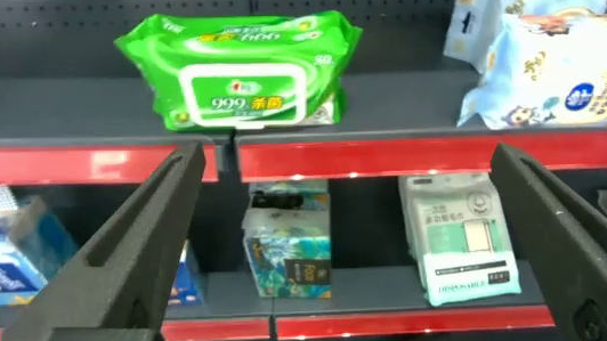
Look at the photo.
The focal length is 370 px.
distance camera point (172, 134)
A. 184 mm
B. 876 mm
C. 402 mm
C

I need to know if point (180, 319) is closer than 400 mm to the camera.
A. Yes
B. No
B

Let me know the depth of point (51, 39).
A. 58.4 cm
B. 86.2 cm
A

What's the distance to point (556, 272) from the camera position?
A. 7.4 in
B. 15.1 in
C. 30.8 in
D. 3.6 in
D

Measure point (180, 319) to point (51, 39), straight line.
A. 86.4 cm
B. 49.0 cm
B

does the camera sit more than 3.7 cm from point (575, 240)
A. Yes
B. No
A

